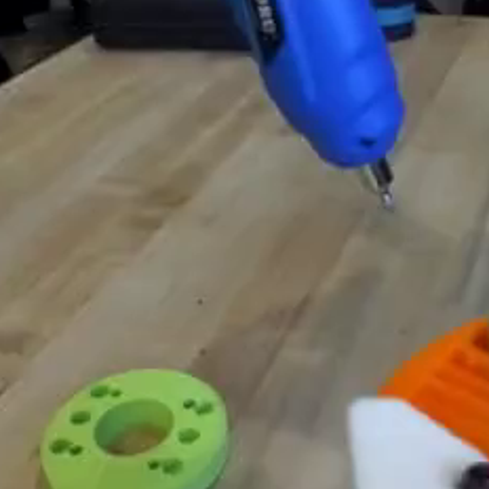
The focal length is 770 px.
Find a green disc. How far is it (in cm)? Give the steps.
Pixel: (138, 433)
Edges: (46, 469), (226, 424)
Apparent span = √((226 - 46)² + (469 - 424)²) = 186 px
Real span ≈ 8.4 cm
Distance from the camera = focal length × real span / apparent span = 770 × 8.4 / 186 = 34.8 cm
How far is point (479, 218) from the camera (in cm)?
55.2
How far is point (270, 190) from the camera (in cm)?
59.8
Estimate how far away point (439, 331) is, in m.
0.45
